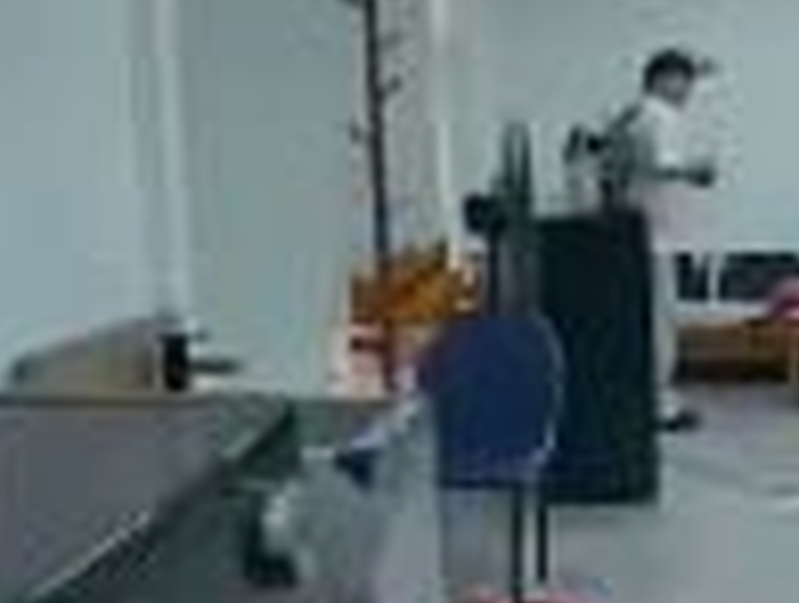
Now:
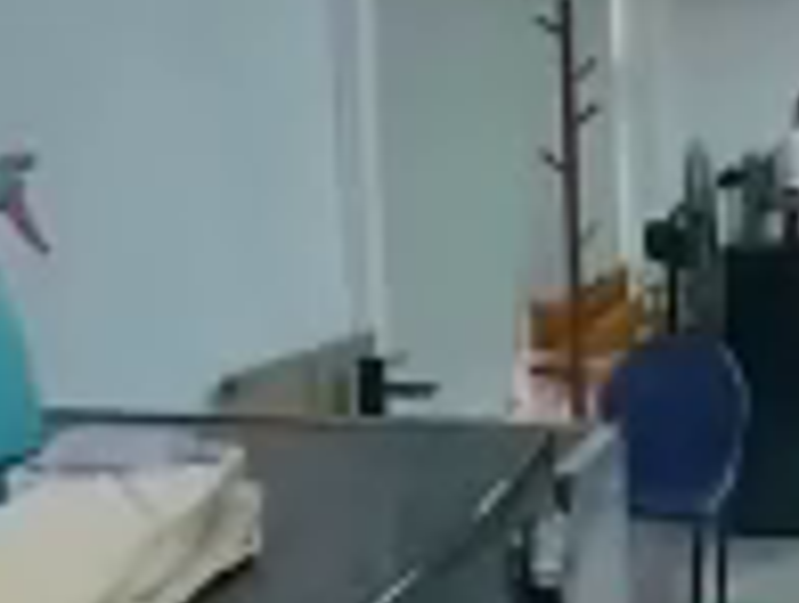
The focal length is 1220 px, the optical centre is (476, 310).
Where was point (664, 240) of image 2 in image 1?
[484, 212]
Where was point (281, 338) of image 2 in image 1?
[80, 317]
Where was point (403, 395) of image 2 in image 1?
[205, 371]
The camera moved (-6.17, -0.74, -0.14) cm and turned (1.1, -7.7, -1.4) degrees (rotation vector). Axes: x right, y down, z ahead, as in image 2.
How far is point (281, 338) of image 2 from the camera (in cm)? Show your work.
In image 1: (80, 317)
Lens distortion: too large to triangulate
Depth by eye ≈ 220.0 cm
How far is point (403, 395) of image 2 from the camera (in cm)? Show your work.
In image 1: (205, 371)
Lens distortion: small
Without the rotation = (205, 371) rotated by (-1.1, 7.7, 1.4) degrees = (371, 389)
Parallax in x = 371 − 403 = -32 px
Pixels from centre = 371 − 476 = -105 px
Depth = (focal length × move right − pixels from centre × move ahead) / parallax = (1220 × (-6.17) − (-105) × (-0.14)) / (-32) = (-7527.4 − 14.7) / (-32) = -7542.1 / (-32) = 235.7 cm
